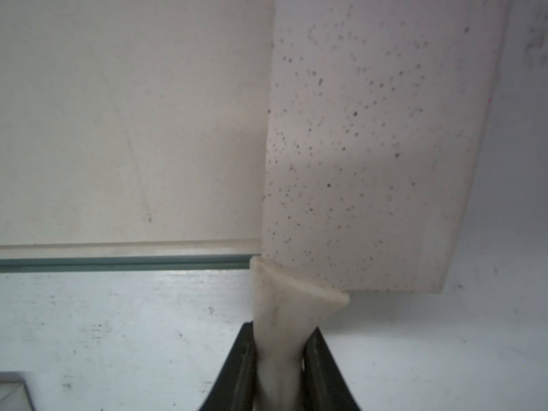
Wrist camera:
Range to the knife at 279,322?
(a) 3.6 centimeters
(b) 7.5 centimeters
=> b
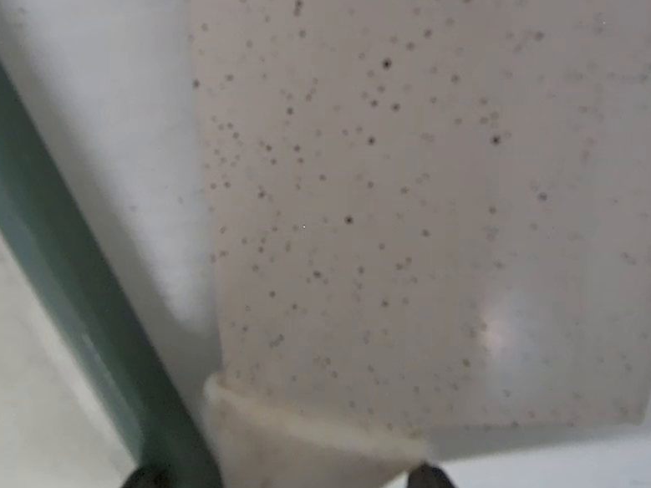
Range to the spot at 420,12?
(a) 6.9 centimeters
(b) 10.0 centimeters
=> a
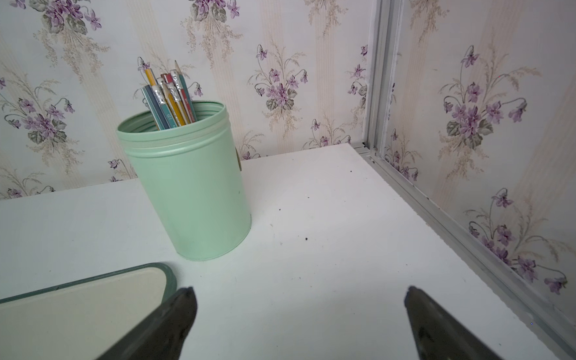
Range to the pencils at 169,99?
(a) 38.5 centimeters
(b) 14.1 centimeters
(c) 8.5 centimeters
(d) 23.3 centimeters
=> d
